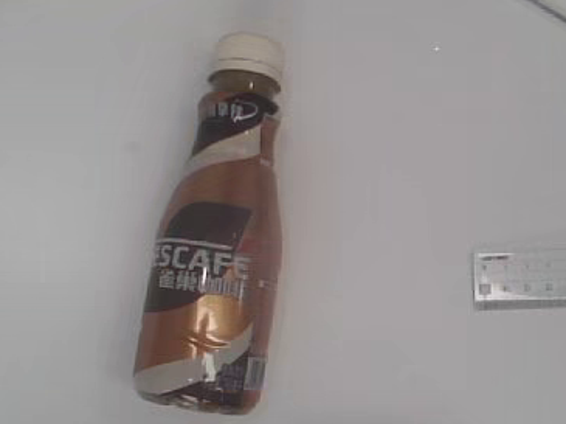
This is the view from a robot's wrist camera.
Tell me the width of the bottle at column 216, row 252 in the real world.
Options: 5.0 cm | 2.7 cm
5.0 cm

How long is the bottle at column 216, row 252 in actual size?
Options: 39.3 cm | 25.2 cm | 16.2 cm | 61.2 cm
16.2 cm

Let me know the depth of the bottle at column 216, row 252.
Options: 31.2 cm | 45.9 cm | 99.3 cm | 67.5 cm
31.2 cm

